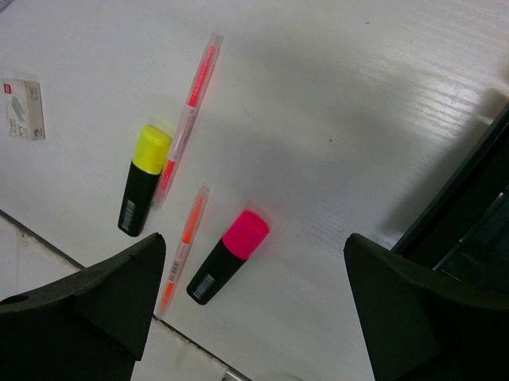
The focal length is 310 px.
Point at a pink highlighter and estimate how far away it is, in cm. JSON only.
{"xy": [229, 255], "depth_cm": 25.0}
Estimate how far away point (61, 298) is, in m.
0.074
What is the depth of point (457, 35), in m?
0.171
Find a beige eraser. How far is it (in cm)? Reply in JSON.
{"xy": [24, 109], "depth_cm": 29.2}
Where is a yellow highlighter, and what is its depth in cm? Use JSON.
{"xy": [143, 181], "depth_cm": 26.3}
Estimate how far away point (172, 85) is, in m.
0.243
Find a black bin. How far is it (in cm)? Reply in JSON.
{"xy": [477, 206], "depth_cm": 15.6}
